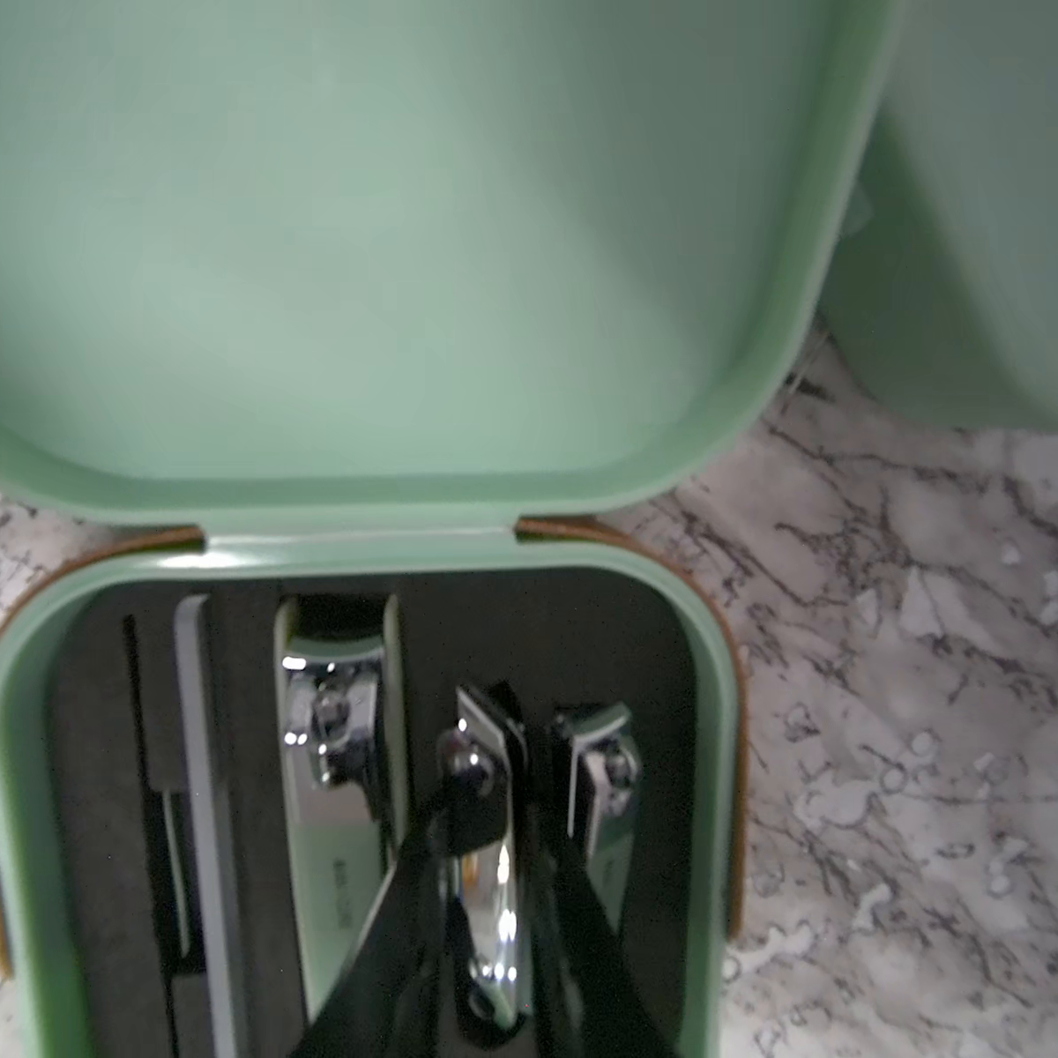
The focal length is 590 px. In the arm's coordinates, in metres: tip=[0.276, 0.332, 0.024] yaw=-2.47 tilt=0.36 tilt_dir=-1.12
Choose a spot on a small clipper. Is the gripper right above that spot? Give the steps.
Small clipper: at (600, 765)
Spot straight below the gripper: (493, 853)
Offset right in the image ≈ 0.016 m
Offset up in the image ≈ 0.015 m
Image right, in the arm's axes = (cos(yaw), sin(yaw)) = (cos(-2.47), sin(-2.47)) = (-0.783, -0.622)
Image up, in the arm's axes = (-sin(yaw), cos(yaw)) = (0.622, -0.783)
Move = offset right × image right + offset up × image up = 0.016 × (-0.783, -0.622) + 0.015 × (0.622, -0.783) = (-0.003, -0.022) m
Target = tip + move = (0.276, 0.332) + (-0.003, -0.022) = (0.273, 0.310) m
Distance to move = √((-0.003)² + (-0.022)²) = 0.022 m
Lined up (within 0.02 m)? 0.022 ≥ 0.02, so no
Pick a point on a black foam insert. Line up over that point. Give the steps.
Black foam insert: at (577, 633)
Spot straight below the gripper: (493, 853)
Offset right in the image ≈ 0.013 m
Offset up in the image ≈ 0.033 m
Image right, in the arm's axes = (cos(yaw), sin(yaw)) = (cos(-2.47), sin(-2.47)) = (-0.783, -0.622)
Image up, in the arm's axes = (-sin(yaw), cos(yaw)) = (0.622, -0.783)
Move = offset right × image right + offset up × image up = 0.013 × (-0.783, -0.622) + 0.033 × (0.622, -0.783) = (0.010, -0.034) m
Target = tip + move = (0.276, 0.332) + (0.010, -0.034) = (0.286, 0.298) m
Distance to move = √(0.010² + (-0.034)²) = 0.035 m
Lined up before moving (within 0.02 m)? 0.035 ≥ 0.02, so no
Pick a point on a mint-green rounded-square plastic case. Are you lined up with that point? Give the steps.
Mint-green rounded-square plastic case: at (330, 280)
Spot straight below the gripper: (493, 853)
Offset right in the image ≈ -0.019 m
Offset up in the image ≈ 0.075 m
Image right, in the arm's axes = (cos(yaw), sin(yaw)) = (cos(-2.47), sin(-2.47)) = (-0.783, -0.622)
Image up, in the arm's axes = (-sin(yaw), cos(yaw)) = (0.622, -0.783)
Move = offset right × image right + offset up × image up = -0.019 × (-0.783, -0.622) + 0.075 × (0.622, -0.783) = (0.062, -0.047) m
Target = tip + move = (0.276, 0.332) + (0.062, -0.047) = (0.338, 0.285) m
Distance to move = √(0.062² + (-0.047)²) = 0.078 m
Lined up (within 0.02 m)? 0.078 ≥ 0.02, so no
